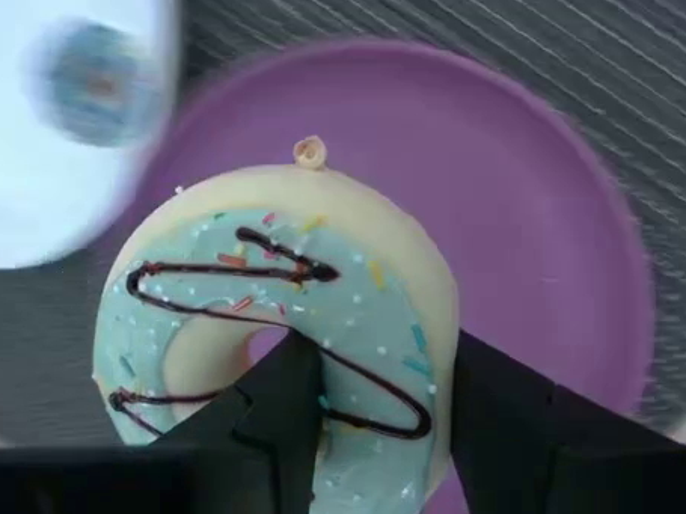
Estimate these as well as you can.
Depth of the donut @ 374,323 from the viewer? Use cm. Leave out the unit. 8.3
Depth of point 677,312 from the viewer? Use cm. Leave out the unit. 17.8
Depth of point 70,17 from the viewer? Use cm. Leave out the unit. 17.7
Depth of point 38,32 from the viewer? Use cm. Leave out the unit. 19.3
Depth of point 101,323 from the viewer? Use cm. Leave out the unit. 9.5
